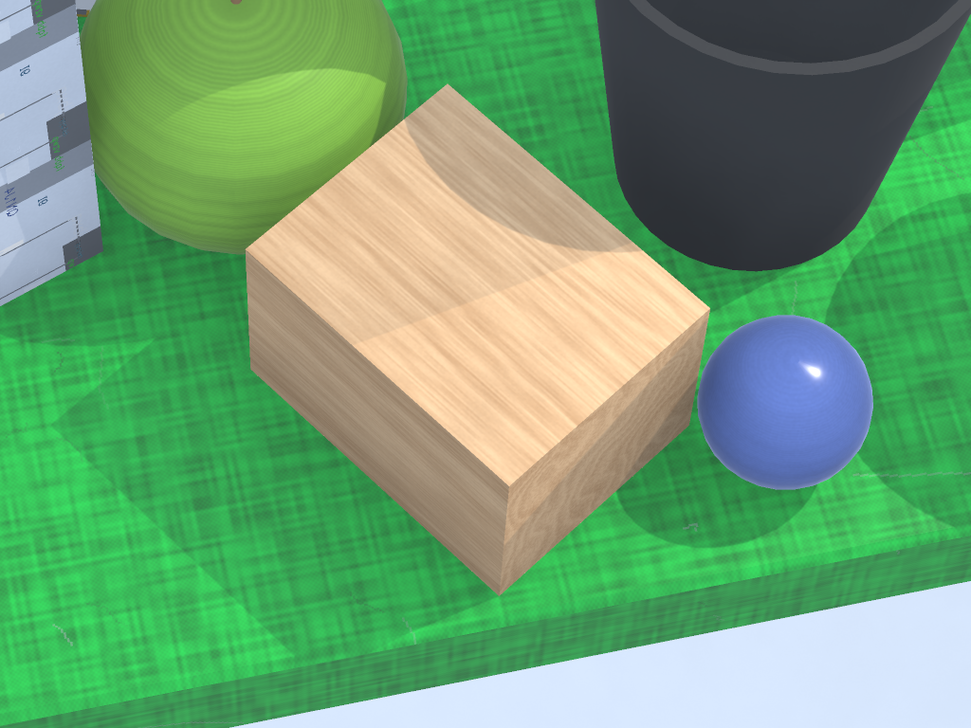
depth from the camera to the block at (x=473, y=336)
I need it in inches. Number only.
30.8

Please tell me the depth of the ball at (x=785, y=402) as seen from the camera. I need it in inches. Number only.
31.4

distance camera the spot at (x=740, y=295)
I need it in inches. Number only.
33.6

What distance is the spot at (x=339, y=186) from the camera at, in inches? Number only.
31.5

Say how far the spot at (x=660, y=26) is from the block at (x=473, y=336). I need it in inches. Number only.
3.1

